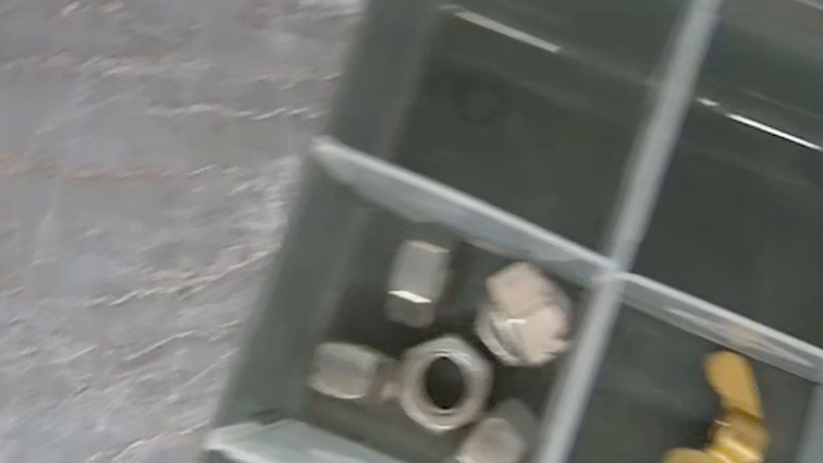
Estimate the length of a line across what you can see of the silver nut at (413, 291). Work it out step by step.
Physical span ≈ 2.2 cm
Edge pixels: (405, 325), (428, 240)
Span in pixels = √((428 - 405)² + (325 - 240)²) = 88 px
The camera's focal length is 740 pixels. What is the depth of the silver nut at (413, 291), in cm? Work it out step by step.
Distance = focal length · physical span / span in pixels = 740 · 2.2 / 88 = 18.5 cm
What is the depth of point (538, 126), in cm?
22.1
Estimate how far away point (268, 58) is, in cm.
22.8
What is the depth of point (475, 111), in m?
0.222
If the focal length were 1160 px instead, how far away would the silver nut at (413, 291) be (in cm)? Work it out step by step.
Distance = focal length · physical span / span in pixels = 1160 · 2.2 / 88 = 29.0 cm
